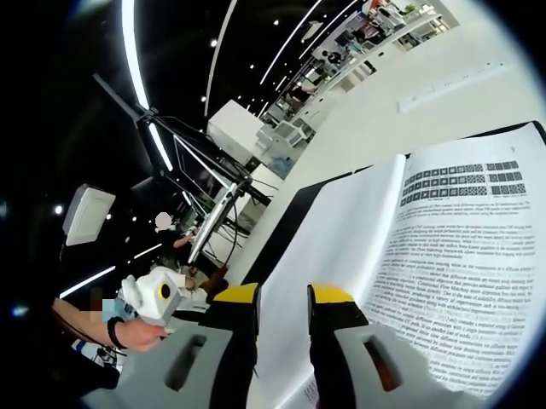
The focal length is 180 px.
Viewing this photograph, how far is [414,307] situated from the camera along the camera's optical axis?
78 millimetres

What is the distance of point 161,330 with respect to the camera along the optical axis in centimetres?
17.7

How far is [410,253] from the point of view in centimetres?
10.4

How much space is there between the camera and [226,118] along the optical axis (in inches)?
162.59

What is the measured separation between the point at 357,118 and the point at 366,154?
8.66 inches

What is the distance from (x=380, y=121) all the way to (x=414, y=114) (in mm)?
91

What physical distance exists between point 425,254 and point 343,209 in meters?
0.140

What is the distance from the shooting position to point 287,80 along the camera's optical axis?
4.491 metres

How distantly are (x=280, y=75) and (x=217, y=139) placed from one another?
2781 mm

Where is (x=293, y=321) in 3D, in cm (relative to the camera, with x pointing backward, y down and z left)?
(-16.4, 12.1, -1.4)

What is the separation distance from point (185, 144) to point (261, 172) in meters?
1.574

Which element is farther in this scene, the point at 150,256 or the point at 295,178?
the point at 150,256

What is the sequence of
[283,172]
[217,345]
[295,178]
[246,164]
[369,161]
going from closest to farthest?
[217,345] → [369,161] → [295,178] → [283,172] → [246,164]

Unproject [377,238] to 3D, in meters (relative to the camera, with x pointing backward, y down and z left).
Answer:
(-0.144, 0.027, -0.087)

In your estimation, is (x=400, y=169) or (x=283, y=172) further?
(x=283, y=172)

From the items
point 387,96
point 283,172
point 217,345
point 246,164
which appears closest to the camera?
point 217,345

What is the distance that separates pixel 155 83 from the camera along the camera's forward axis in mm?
1797

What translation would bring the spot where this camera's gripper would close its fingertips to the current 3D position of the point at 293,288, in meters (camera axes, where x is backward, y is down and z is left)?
(-0.082, 0.038, -0.012)

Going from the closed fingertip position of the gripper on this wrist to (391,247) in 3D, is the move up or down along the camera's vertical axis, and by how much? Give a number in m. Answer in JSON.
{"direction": "up", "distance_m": 0.030}

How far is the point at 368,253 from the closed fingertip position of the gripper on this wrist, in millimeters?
79

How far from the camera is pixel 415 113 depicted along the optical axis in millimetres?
199

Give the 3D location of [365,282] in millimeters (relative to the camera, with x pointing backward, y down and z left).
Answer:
(-126, 60, -69)

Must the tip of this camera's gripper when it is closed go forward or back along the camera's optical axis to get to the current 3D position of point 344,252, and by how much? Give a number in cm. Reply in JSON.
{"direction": "forward", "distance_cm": 4.9}

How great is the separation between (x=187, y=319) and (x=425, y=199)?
326mm

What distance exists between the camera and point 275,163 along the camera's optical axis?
13.310 ft

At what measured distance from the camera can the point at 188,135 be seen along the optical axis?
450 millimetres
